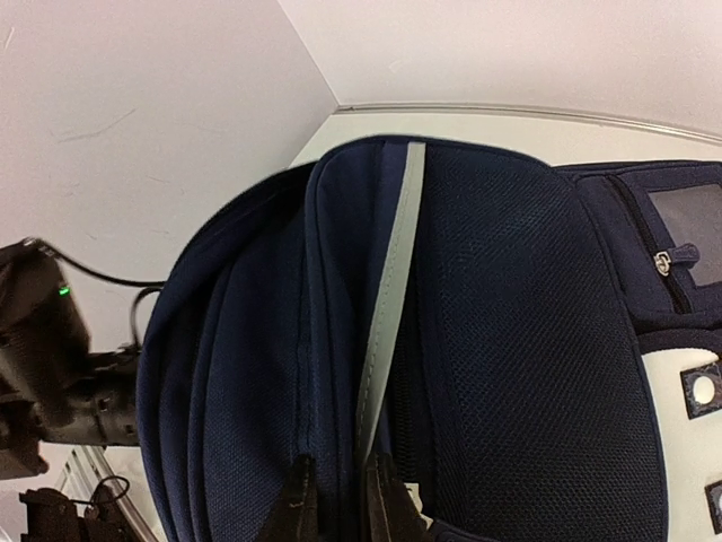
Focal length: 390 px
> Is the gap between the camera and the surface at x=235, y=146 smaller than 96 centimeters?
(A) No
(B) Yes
B
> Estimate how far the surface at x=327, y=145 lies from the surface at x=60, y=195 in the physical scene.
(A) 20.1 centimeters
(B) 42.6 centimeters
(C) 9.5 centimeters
B
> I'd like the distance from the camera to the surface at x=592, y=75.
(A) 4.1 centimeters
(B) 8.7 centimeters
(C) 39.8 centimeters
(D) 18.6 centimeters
C
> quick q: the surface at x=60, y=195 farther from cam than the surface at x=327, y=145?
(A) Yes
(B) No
B
